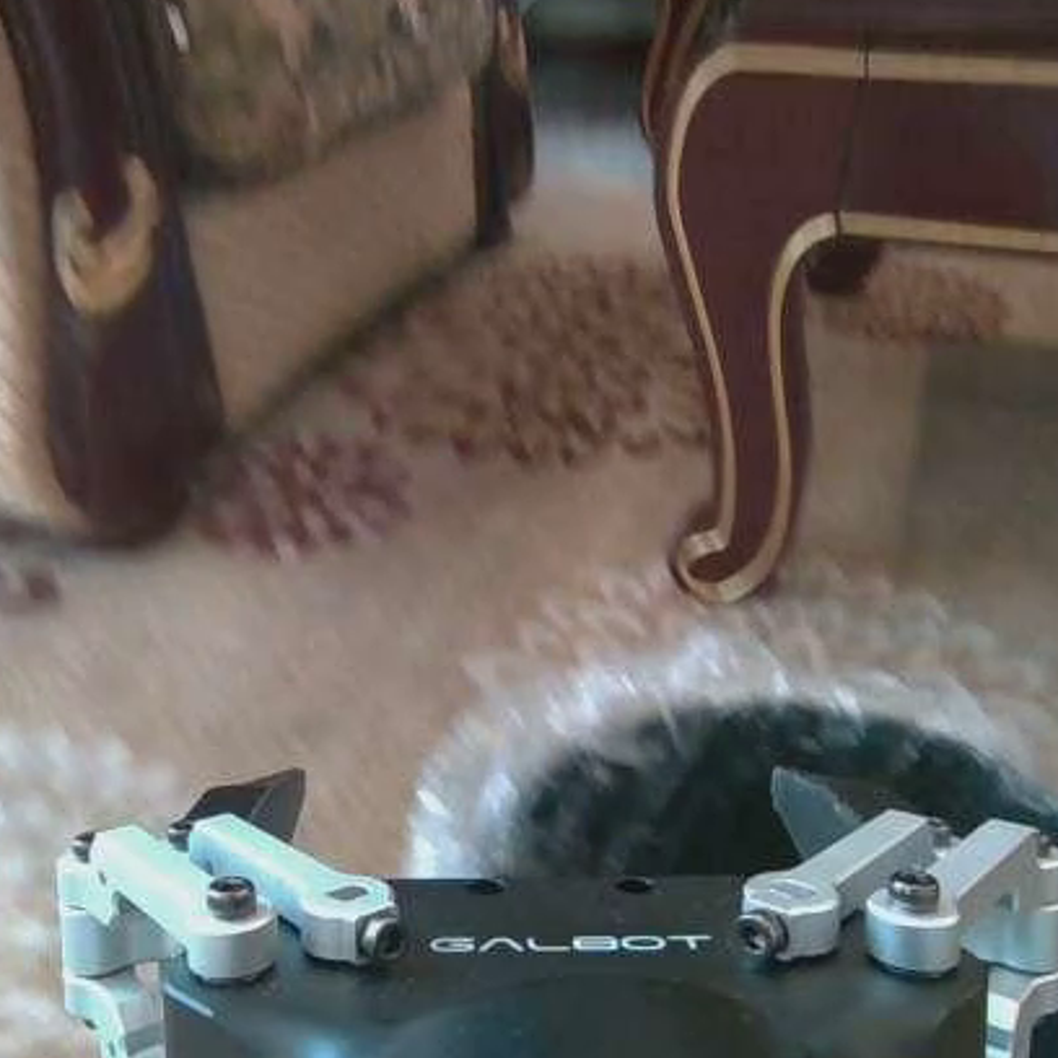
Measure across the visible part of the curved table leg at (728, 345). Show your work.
Physical span ≈ 39.8 cm
Endpoints: (696, 596), (764, 71)
Span in the image = √((764 - 696)² + (596 - 71)²) = 529 px
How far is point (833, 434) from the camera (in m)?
1.069
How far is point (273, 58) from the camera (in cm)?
85.3
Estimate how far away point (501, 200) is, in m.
1.474
